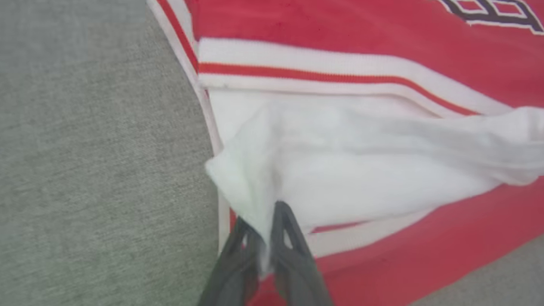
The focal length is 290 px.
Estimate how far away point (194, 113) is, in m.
0.13
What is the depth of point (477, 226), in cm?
14.3
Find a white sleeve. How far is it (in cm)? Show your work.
Pixel: (374, 158)
Endpoints: (384, 103), (408, 215)
Size in pixels = √((408 - 384)² + (215 - 103)²) = 115 px
Physical size ≈ 5.1 cm
Distance from the camera = focal length · physical size / size in pixels = 290 · 5.1 / 115 = 12.9 cm
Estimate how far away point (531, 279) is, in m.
0.15
